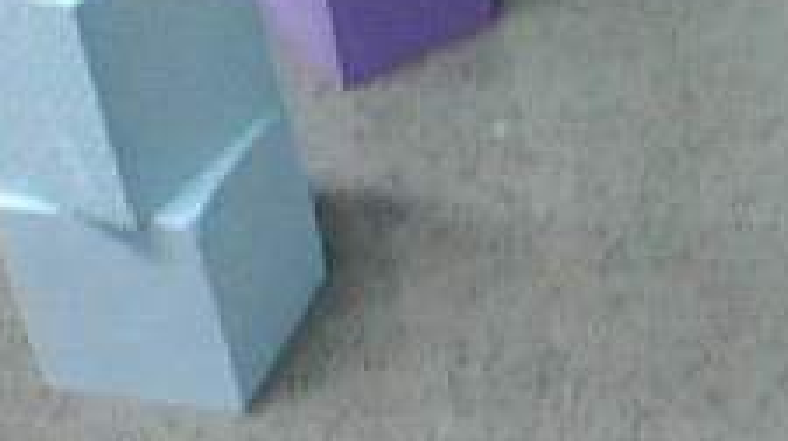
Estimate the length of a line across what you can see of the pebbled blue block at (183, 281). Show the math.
Real size ≈ 8.1 cm
Endpoints: (28, 325), (321, 244)
Size in pixels = √((321 − 28)² + (325 − 244)²) = 304 px
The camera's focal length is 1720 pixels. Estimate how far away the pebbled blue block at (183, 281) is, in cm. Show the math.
Depth = focal length × real size ÷ size in pixels = 1720 × 8.1 ÷ 304 = 45.8 cm
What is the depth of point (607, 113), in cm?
52.8
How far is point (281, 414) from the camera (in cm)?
44.0
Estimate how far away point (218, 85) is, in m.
0.420
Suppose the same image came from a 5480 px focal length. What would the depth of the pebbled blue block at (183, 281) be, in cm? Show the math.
Depth = focal length × real size ÷ size in pixels = 5480 × 8.1 ÷ 304 = 146.0 cm
